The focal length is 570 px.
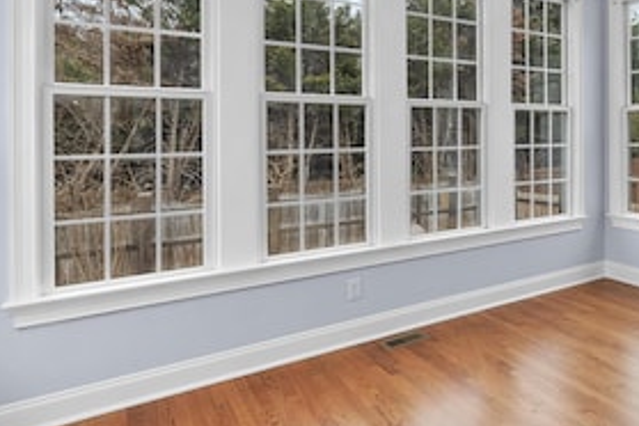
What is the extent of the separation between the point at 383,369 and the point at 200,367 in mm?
924

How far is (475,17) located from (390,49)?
2.78 ft

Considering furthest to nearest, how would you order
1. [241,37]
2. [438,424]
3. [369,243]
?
[369,243]
[241,37]
[438,424]

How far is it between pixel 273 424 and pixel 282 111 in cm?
159

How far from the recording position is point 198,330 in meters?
3.24

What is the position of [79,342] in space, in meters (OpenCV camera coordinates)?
(-0.99, 0.54, 3.01)

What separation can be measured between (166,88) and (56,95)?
44 cm

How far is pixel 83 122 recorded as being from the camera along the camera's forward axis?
2955 millimetres

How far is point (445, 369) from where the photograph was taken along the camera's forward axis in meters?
3.15

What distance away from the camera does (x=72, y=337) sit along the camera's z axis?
300 cm

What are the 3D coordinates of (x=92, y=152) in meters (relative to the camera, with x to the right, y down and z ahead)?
(-0.99, -0.31, 2.99)

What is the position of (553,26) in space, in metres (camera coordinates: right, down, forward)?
(1.91, -1.52, 4.19)

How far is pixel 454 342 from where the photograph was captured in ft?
11.5

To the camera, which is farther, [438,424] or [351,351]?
[351,351]

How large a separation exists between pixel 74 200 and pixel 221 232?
0.66 meters

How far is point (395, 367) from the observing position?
128 inches

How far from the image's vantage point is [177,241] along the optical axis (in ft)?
10.5

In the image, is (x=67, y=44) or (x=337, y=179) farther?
(x=337, y=179)

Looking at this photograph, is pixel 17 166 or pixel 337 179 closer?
pixel 17 166

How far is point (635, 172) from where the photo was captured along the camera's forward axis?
14.0 feet

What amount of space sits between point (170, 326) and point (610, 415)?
2.14m

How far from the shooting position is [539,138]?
4237 millimetres

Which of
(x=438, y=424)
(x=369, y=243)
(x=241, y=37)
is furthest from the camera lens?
(x=369, y=243)
